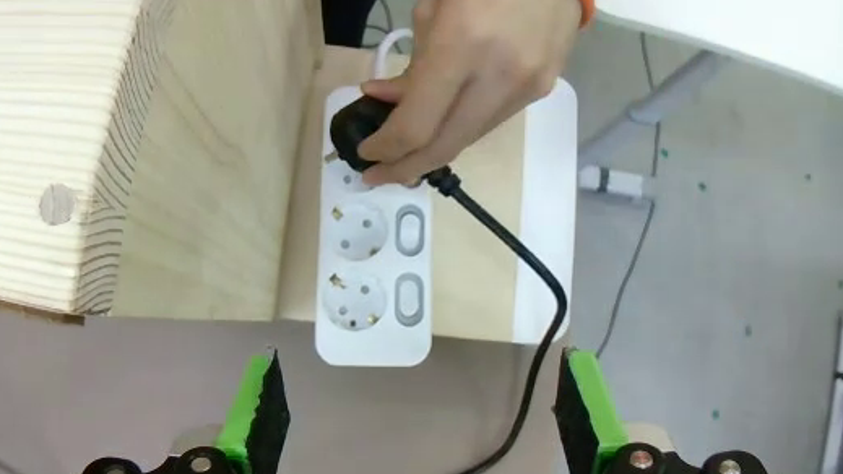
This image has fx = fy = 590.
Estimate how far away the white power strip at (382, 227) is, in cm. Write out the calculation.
Real size ≈ 6.7 cm
Endpoints: (320, 227), (431, 227)
Apparent size = 431 - 320 = 111 px
Depth = focal length · real size / apparent size = 590 · 6.7 / 111 = 35.6 cm
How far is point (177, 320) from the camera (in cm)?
41.5
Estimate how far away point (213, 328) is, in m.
0.417
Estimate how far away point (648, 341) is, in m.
1.370
